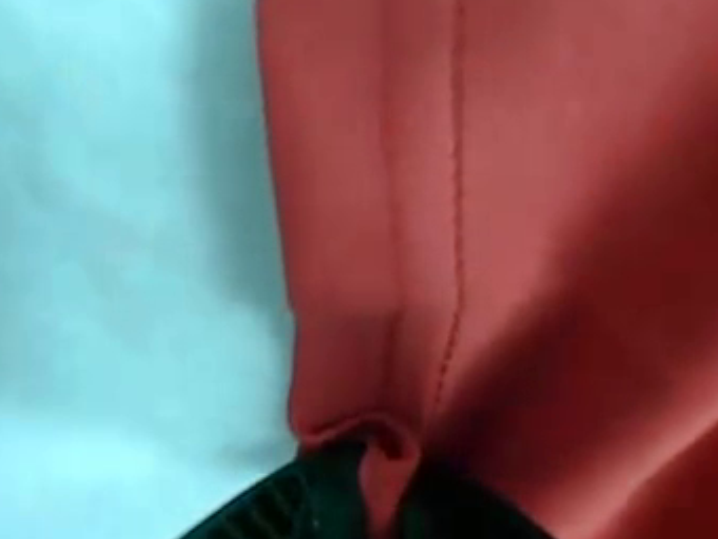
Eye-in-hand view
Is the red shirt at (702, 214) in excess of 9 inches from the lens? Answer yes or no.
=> No.
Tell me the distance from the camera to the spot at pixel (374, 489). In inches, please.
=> Depth: 4.7 inches.
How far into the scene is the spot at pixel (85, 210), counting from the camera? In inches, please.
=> About 4.5 inches.
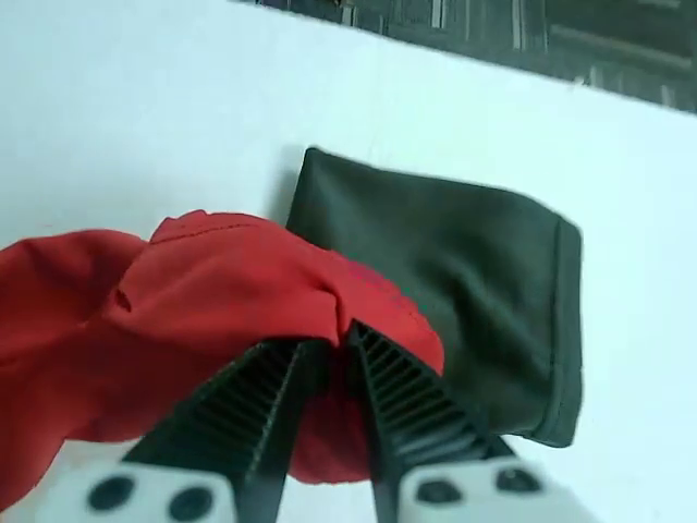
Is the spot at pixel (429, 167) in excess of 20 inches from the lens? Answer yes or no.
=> No.
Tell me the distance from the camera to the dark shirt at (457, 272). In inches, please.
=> Depth: 11.2 inches.
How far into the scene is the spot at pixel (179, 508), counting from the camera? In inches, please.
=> About 2.8 inches.
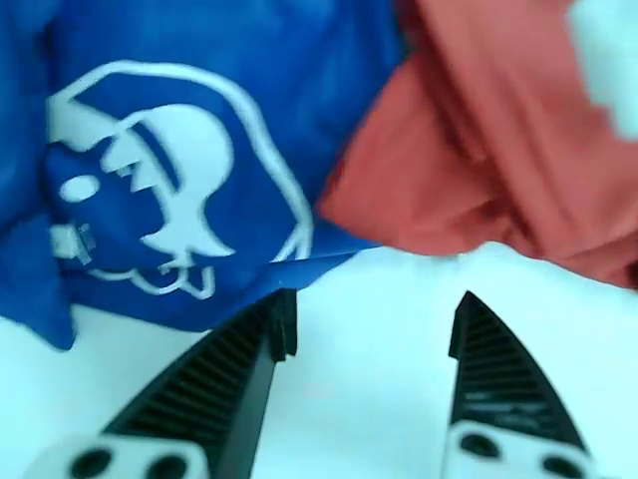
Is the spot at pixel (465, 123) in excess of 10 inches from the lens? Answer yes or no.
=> No.
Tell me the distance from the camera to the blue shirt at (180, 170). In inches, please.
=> Depth: 6.9 inches.
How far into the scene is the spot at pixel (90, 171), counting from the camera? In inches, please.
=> About 7.0 inches.
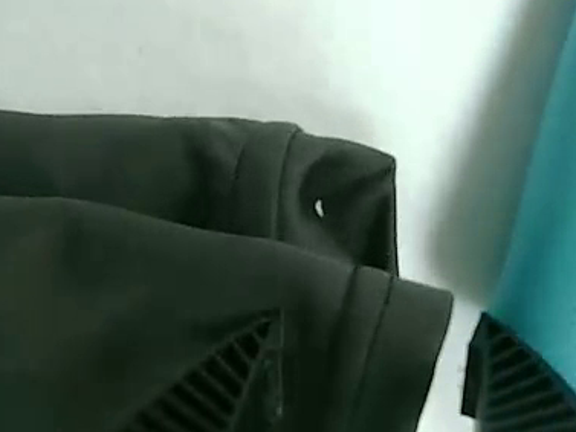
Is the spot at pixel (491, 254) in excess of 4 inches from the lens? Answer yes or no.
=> Yes.
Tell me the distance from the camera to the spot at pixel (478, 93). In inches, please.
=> Depth: 5.6 inches.
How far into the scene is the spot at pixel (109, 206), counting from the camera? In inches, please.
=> About 5.4 inches.
